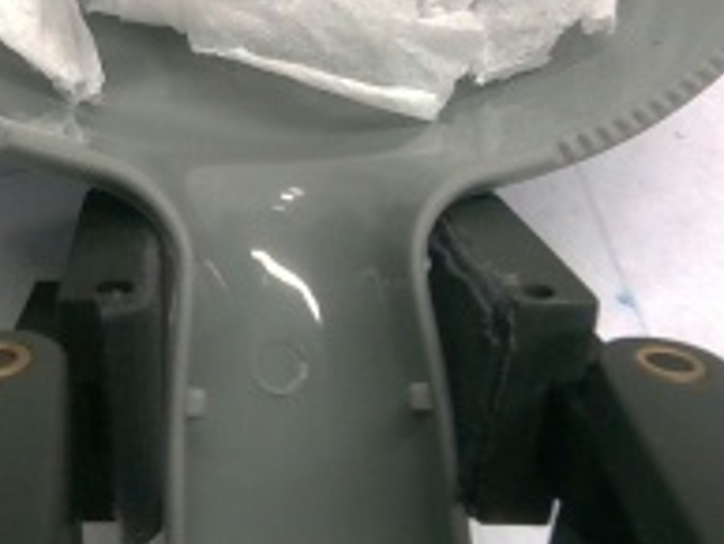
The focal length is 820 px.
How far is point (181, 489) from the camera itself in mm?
80

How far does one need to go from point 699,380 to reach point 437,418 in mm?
25

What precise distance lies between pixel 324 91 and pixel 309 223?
0.081 ft

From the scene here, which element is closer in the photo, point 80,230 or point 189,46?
point 80,230

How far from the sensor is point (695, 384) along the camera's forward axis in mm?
77

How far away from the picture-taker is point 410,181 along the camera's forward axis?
0.103 meters

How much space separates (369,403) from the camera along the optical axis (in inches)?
3.46

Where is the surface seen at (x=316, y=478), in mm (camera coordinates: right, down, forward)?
(-5, 21, 84)

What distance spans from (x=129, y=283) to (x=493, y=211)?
0.045 m

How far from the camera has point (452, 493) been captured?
85 millimetres

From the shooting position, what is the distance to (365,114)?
113mm

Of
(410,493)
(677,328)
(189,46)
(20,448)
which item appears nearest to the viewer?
(20,448)

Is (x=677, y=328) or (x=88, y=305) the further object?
(x=677, y=328)

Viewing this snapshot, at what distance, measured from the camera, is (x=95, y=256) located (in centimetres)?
8.3

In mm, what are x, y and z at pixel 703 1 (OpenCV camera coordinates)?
(43, -35, 115)

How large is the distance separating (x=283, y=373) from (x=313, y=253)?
0.050 feet

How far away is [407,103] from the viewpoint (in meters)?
0.110

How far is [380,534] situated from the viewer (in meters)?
0.082

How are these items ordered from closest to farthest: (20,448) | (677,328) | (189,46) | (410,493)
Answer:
(20,448) < (410,493) < (189,46) < (677,328)

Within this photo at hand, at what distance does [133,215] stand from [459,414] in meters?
0.042

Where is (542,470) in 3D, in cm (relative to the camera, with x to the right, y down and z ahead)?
(1.8, 2.0, 8.5)

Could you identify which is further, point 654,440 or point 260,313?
point 260,313

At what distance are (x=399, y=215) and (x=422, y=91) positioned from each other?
2.1cm
